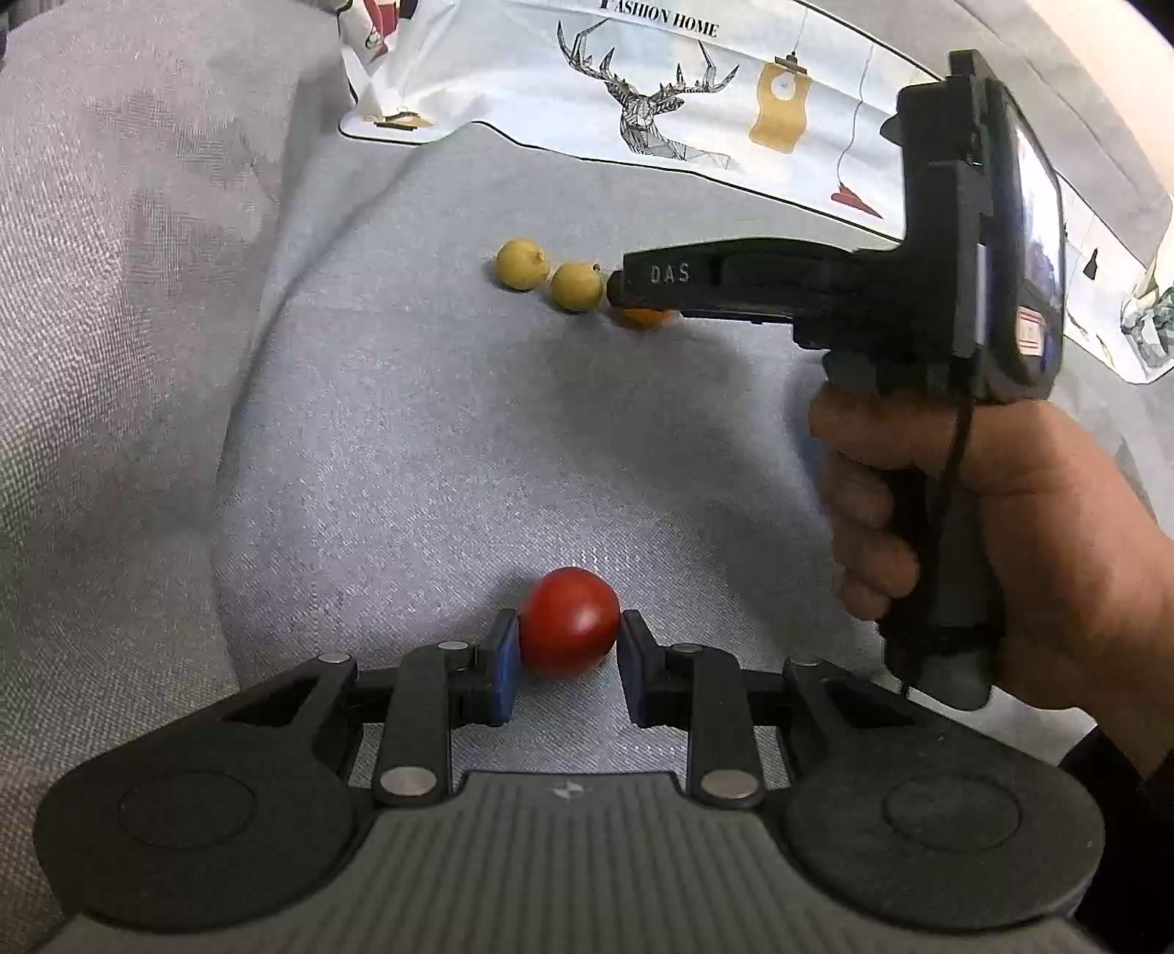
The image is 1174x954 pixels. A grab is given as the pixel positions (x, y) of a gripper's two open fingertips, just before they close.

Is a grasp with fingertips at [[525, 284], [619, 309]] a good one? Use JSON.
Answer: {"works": false, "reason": "blocked"}

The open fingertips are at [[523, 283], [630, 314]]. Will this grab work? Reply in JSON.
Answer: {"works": false, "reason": "blocked"}

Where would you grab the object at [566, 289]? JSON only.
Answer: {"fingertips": [[536, 315], [613, 284]]}

